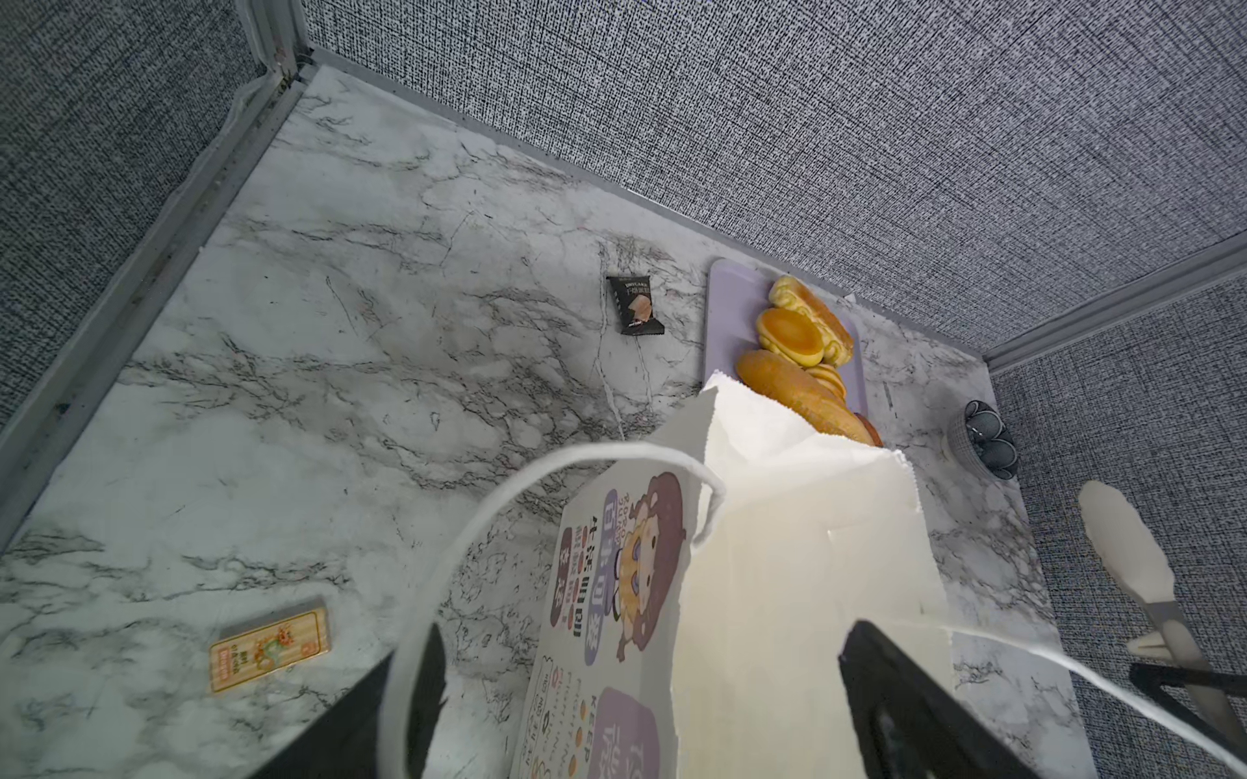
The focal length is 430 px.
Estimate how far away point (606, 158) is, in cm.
57.9
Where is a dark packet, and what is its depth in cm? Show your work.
Location: (630, 287)
Edges: (629, 276), (643, 334)
Span in pixels = √((643 − 629)² + (334 − 276)²) = 60 px
True span ≈ 7.2 cm
Depth = focal length × true span ÷ span in pixels = 430 × 7.2 ÷ 60 = 51.6 cm
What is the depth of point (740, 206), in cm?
63.1
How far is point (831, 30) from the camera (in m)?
0.449
